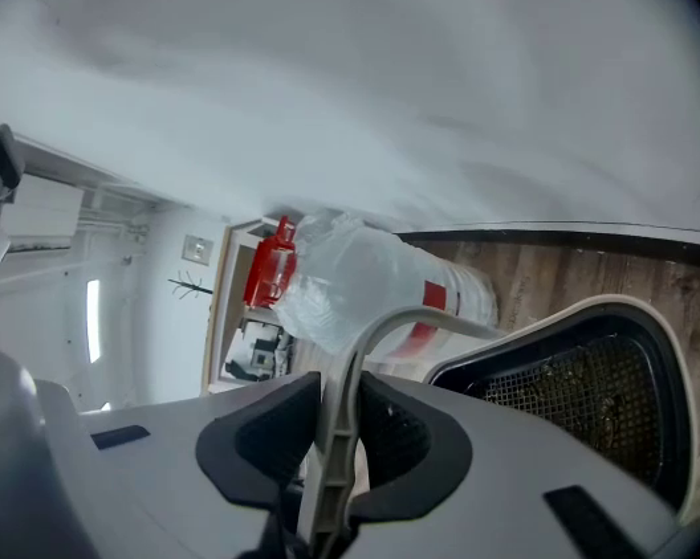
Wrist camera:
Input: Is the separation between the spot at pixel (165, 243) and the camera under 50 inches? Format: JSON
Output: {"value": false}
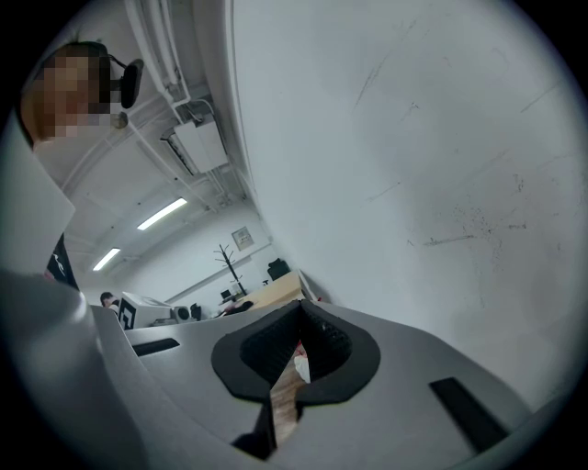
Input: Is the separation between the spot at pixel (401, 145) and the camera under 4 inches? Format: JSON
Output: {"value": false}
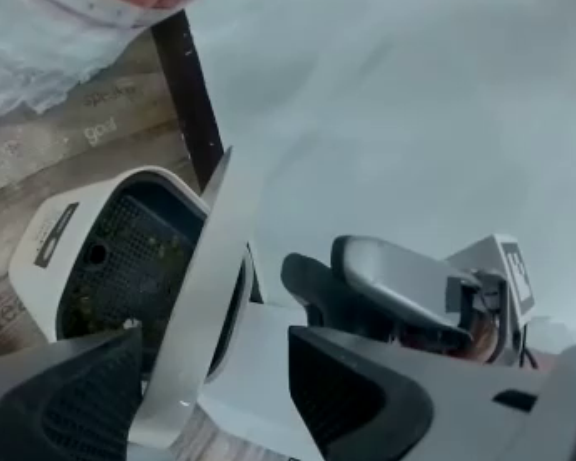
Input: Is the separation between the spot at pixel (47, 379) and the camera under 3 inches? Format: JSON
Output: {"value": true}
